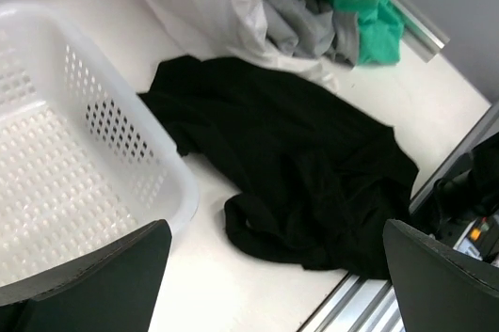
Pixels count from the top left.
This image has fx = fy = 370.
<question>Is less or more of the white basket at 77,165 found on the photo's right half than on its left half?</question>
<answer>less</answer>
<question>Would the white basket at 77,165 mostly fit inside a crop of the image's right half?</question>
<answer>no</answer>
